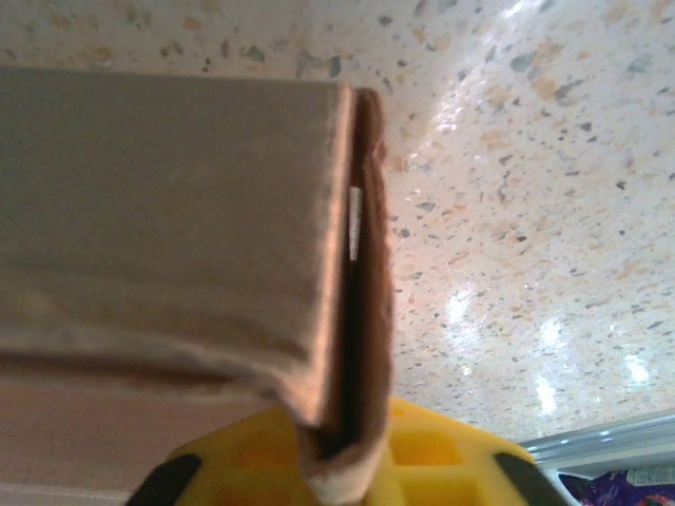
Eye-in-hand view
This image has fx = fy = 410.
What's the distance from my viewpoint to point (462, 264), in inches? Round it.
4 inches
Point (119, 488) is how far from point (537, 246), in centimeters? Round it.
16 centimeters
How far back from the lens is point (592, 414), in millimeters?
214 millimeters
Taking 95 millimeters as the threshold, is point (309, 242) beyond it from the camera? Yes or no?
no
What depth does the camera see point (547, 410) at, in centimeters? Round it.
21 centimeters
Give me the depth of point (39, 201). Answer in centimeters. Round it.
6 centimeters
